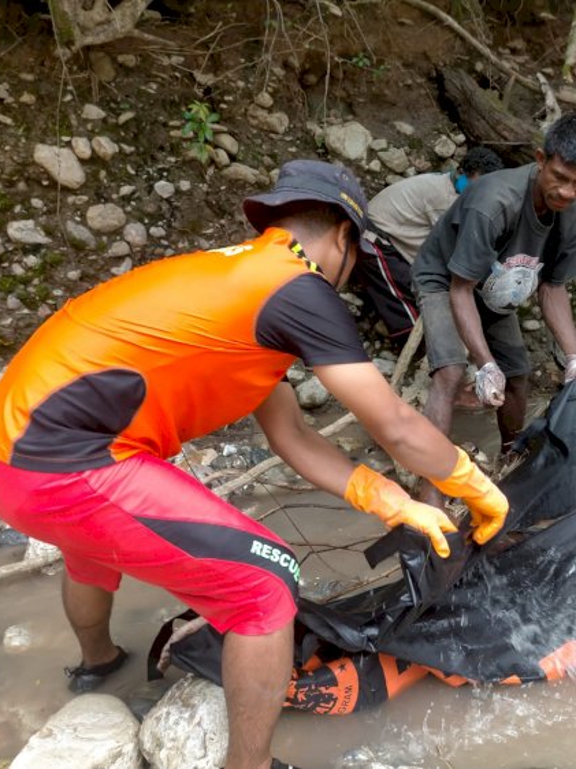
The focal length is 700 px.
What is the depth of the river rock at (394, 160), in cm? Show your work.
Opposite edges: (379, 160), (409, 160)
Real size ≈ 17.3 cm
Apparent size = 409 − 379 = 30 px
Distance = focal length × real size ÷ apparent size = 700 × 17.3 ÷ 30 = 403.7 cm
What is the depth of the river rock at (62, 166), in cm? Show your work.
Opposite edges: (36, 144), (80, 187)
Real size ≈ 27.2 cm
Apparent size = √((80 − 36)² + (187 − 144)²) = 62 px
Distance = focal length × real size ÷ apparent size = 700 × 27.2 ÷ 62 = 307.1 cm
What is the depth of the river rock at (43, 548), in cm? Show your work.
Opposite edges: (23, 554), (59, 554)
Real size ≈ 11.5 cm
Apparent size = 59 − 23 = 36 px
Distance = focal length × real size ÷ apparent size = 700 × 11.5 ÷ 36 = 223.6 cm
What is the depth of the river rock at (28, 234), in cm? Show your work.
Opposite edges: (6, 233), (45, 233)
Real size ≈ 16.8 cm
Apparent size = 45 − 6 = 39 px
Distance = focal length × real size ÷ apparent size = 700 × 16.8 ÷ 39 = 301.5 cm
